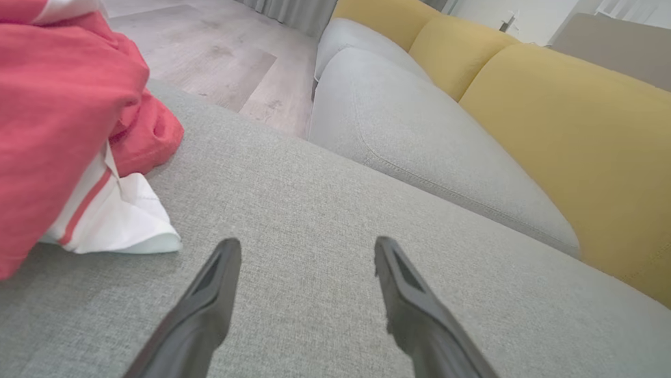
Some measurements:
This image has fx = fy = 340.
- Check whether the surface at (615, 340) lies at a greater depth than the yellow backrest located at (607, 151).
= nope
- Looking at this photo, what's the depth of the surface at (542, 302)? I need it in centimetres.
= 31
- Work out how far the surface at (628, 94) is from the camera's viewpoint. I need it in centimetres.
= 87
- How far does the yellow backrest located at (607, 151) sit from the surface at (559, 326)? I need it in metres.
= 0.73
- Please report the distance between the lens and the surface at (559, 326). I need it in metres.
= 0.29
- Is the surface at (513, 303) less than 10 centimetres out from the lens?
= nope
